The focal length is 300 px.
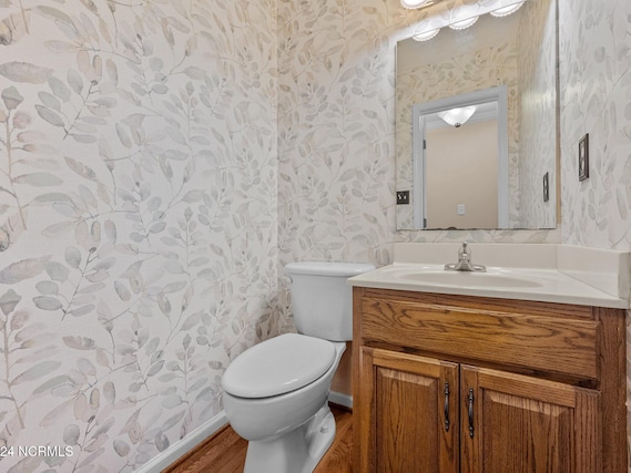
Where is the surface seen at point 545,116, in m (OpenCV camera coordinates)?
(0.95, -0.49, 1.18)

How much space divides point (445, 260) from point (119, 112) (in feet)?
4.62

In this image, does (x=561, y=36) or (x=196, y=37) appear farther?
(x=196, y=37)

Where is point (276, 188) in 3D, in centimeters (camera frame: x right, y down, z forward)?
(-23, -29, 179)

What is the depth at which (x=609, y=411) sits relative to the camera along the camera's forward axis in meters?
0.67

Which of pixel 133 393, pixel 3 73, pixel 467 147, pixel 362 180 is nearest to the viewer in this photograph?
pixel 3 73

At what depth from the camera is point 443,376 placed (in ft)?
2.82

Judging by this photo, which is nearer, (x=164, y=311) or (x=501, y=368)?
(x=501, y=368)

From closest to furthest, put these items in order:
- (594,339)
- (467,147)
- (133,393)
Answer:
(594,339), (133,393), (467,147)

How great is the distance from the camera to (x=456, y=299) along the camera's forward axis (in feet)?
2.81

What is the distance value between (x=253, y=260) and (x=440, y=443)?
1147mm

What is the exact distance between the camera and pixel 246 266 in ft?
5.19

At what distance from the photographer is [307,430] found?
1.33 metres

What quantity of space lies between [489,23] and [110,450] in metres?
2.23

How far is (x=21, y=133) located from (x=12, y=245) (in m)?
0.30

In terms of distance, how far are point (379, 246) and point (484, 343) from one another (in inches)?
30.0

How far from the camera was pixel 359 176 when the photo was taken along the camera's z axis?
5.13 ft

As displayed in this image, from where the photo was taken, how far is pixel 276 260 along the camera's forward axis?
1.80m

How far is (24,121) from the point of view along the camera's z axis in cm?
85

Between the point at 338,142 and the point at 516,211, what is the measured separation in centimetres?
92

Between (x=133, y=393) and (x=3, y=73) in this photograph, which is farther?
(x=133, y=393)

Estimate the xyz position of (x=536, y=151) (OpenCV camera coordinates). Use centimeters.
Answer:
(93, -36, 121)

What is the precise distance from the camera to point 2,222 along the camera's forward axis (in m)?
0.81
